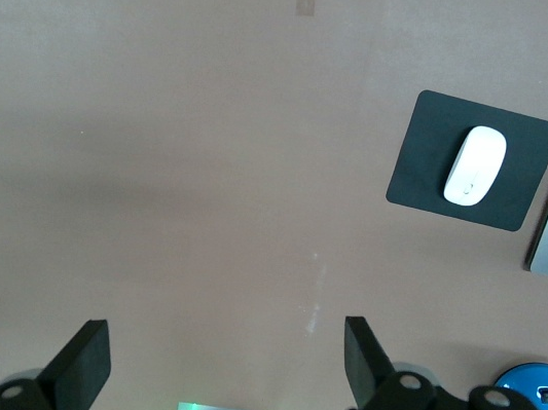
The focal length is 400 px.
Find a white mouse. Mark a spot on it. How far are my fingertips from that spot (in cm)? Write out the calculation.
Where the fingertips would meet: at (229, 325), depth: about 16.4 cm
White mouse: at (480, 157), depth: about 53.2 cm
Forward = object depth - fingertip depth = 53.2 - 16.4 = 36.8 cm
Right of the fingertips: about 31.5 cm
Down from the fingertips: about -8.6 cm
Total distance = sqrt(forward^2 + right^2 + down^2) = sqrt(36.8^2 + 31.5^2 + (-8.6)^2) = 49.2 cm
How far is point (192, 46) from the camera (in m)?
0.52
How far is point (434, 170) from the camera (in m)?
0.56
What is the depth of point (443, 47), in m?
0.52
